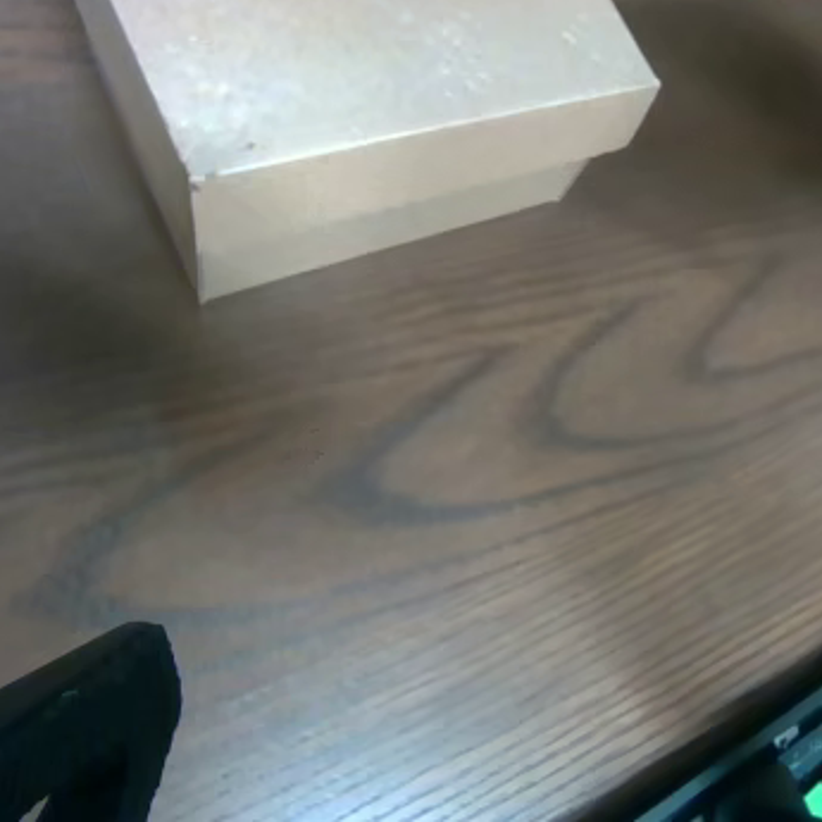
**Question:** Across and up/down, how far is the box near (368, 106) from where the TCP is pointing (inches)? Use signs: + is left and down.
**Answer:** [+2.1, -1.8]

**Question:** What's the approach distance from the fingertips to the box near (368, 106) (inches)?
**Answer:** 8.3

